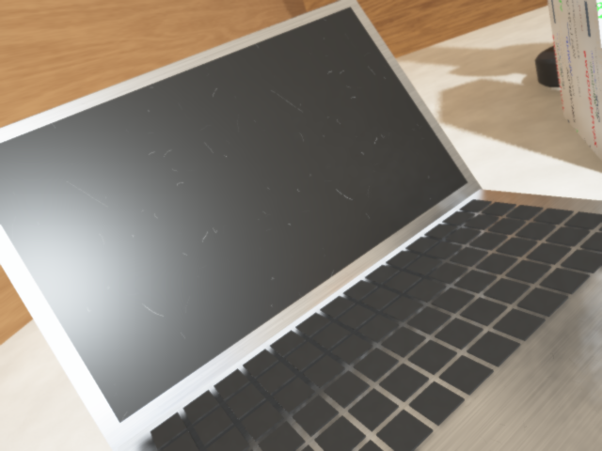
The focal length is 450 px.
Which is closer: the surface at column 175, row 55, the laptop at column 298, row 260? the laptop at column 298, row 260
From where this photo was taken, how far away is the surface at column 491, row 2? about 266.7 centimetres
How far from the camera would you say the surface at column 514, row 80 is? about 65.2 centimetres
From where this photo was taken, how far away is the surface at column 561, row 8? about 36.4 centimetres
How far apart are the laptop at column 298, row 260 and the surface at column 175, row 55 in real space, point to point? about 64.1 centimetres
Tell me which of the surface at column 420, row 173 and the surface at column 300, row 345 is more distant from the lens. the surface at column 420, row 173
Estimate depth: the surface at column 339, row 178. about 30.9 centimetres
